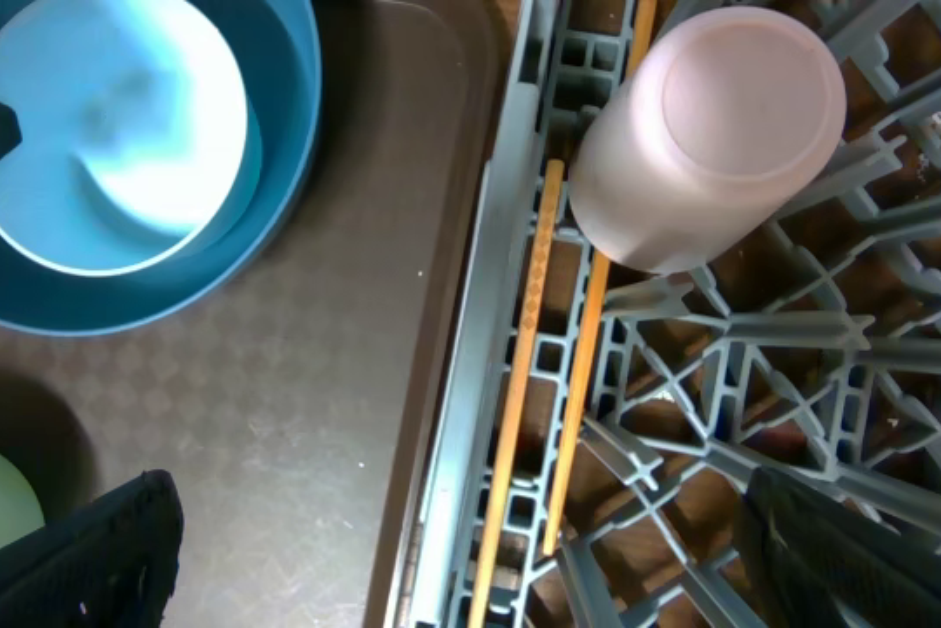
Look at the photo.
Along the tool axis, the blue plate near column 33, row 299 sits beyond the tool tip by 14.7 cm.
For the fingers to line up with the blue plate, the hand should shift 17.9 cm to the left.
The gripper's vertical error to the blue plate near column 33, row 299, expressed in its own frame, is 2.4 cm down.
